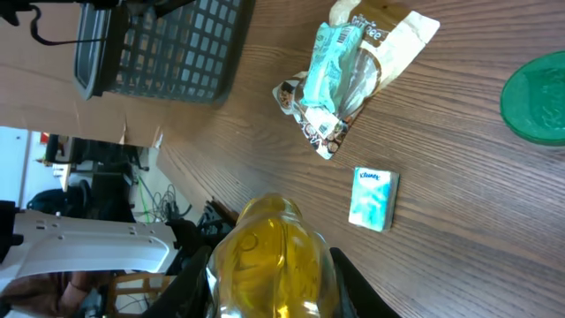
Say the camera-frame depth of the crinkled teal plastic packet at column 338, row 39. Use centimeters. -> 38.0
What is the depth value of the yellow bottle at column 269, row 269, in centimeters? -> 7.5
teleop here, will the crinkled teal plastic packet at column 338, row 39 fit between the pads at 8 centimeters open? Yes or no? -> Yes
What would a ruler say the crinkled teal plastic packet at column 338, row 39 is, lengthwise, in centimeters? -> 11.4
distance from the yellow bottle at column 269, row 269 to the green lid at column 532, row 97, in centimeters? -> 24.4
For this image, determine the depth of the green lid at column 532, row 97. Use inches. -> 8.3
